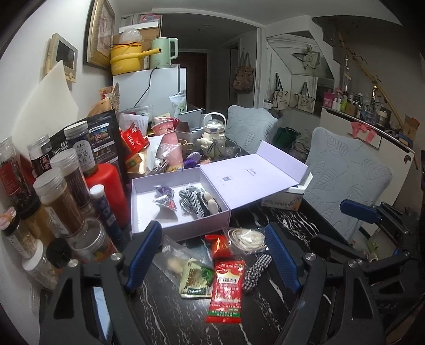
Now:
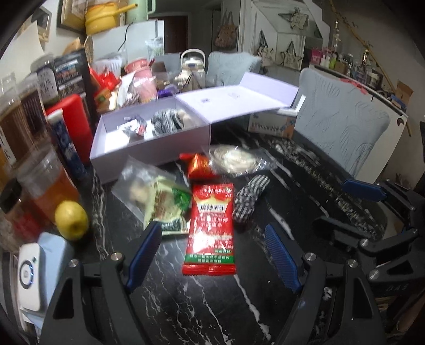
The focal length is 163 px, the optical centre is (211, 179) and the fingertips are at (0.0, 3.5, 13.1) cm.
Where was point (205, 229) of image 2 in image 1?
[222, 295]
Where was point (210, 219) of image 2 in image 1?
[226, 288]
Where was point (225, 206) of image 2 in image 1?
[238, 279]
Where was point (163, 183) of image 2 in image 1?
[195, 263]
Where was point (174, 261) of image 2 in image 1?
[200, 314]
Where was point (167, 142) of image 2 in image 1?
[196, 224]
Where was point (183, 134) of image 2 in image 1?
[209, 218]
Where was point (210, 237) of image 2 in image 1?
[226, 300]
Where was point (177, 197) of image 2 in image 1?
[204, 273]
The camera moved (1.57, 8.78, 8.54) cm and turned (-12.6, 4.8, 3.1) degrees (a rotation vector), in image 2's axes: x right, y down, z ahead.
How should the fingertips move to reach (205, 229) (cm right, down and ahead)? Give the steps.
Same point in image 1: (222, 295)
Lens distortion: too large to triangulate
Estimated depth ≈ 18.9 cm
Right of the camera ≈ -0.7 cm
Down from the camera ≈ 6.0 cm
Offset = (right, down, depth) - fingertips = (-0.7, 6.0, 18.9) - (0.0, 3.5, 13.1) = (-0.7, 2.5, 5.8) cm
Between the fingers? no
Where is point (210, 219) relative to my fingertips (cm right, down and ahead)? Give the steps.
Same point in image 1: (226, 288)
Lens distortion: too large to triangulate
Estimated depth ≈ 20.0 cm
Right of the camera ≈ -0.2 cm
Down from the camera ≈ 5.1 cm
Offset = (right, down, depth) - fingertips = (-0.2, 5.1, 20.0) - (0.0, 3.5, 13.1) = (-0.2, 1.6, 6.9) cm
Between the fingers? no
